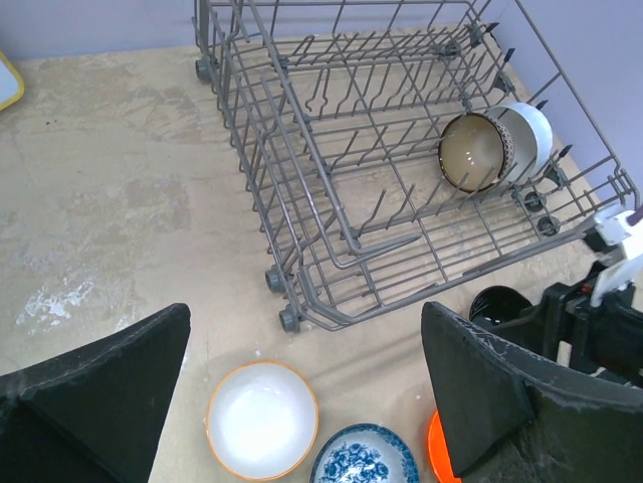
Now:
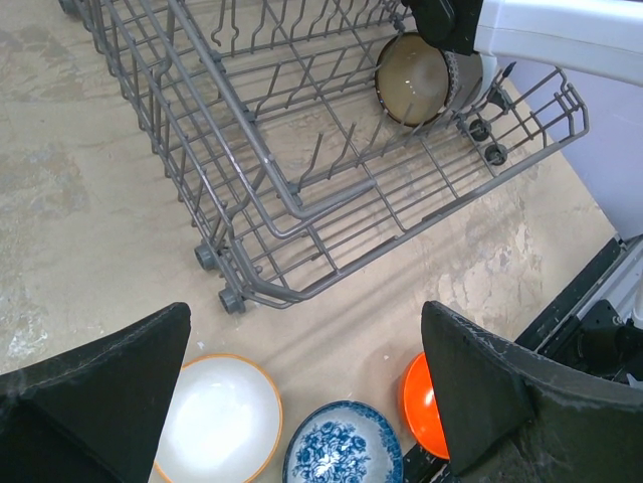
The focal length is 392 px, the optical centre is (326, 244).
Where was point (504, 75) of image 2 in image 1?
[561, 156]
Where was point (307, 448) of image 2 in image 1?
[335, 463]
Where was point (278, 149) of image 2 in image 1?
[346, 199]
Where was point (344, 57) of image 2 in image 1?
[413, 127]
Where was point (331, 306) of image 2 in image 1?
[373, 341]
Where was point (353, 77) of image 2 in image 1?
[419, 145]
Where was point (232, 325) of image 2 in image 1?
[286, 342]
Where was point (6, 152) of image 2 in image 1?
[140, 177]
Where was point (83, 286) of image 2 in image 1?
[176, 288]
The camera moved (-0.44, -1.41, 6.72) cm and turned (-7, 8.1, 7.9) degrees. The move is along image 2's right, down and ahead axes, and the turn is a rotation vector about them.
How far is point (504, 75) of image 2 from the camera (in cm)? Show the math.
In image 1: (561, 156)
Lens distortion: small
Corrected for the turn = (561, 156) rotated by (7, -8.1, -7.9) degrees = (482, 85)
Shift in x = 482 − 504 = -22 px
Pixels from centre = 482 − 326 = 156 px
Depth = (focal length × move right − pixels from centre × move ahead) ÷ shift = (392 × (-0.44) − 156 × 6.72) ÷ (-22) = (-172.48 − 1048.32) ÷ (-22) = -1220.8 ÷ (-22) = 55.5 cm
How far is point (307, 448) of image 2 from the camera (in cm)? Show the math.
In image 1: (335, 463)
Lens distortion: small
Corrected for the turn = (335, 463) rotated by (7, -8.1, -7.9) degrees = (306, 405)
Shift in y = 405 − 448 = -43 px
Pixels from centre = 405 − 244 = 161 px
Depth = (focal length × move down − pixels from centre × move ahead) ÷ shift = (392 × (-1.41) − 161 × 6.72) ÷ (-43) = (-552.72 − 1081.92) ÷ (-43) = -1634.64 ÷ (-43) = 38.0 cm
